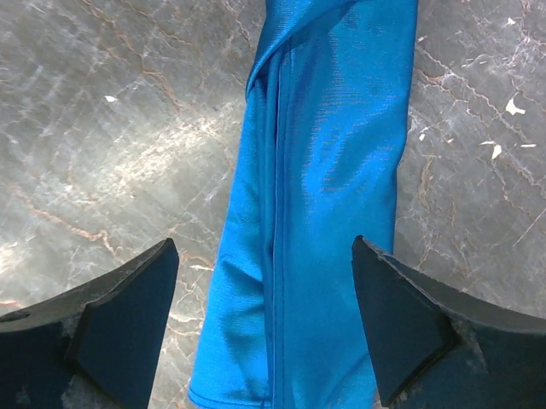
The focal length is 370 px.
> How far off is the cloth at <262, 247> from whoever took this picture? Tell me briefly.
Estimated at 20.7 cm.
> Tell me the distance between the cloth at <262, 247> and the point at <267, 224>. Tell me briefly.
1.5 cm or so.
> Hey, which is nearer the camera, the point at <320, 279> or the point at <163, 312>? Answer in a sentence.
That would be the point at <163, 312>.
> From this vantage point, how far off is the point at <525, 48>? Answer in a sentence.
I'd estimate 20.1 cm.
